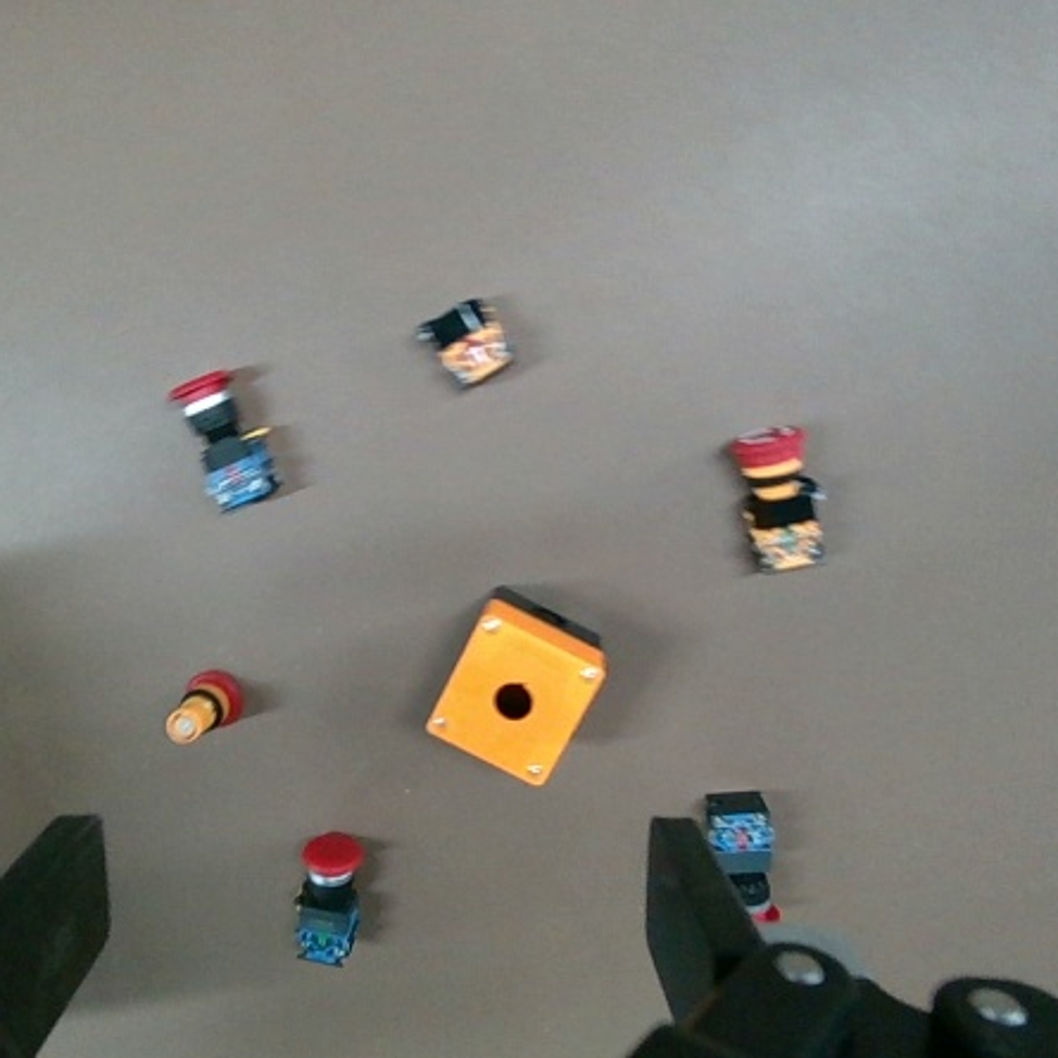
Give me the direct distance from the red-capped push button at pixel (329, 895) to the orange cube at pixel (514, 690). Report lengths in cm. Tell me briefly. -> 19.7 cm or so.
The length of the red-capped push button at pixel (329, 895) is what? Report lengths in cm. Tell me briefly. -> About 8.3 cm, I think.
Ignore everything else; how wide is the red-capped push button at pixel (329, 895)? Report lengths in cm. Tell me briefly. -> Something like 3.8 cm.
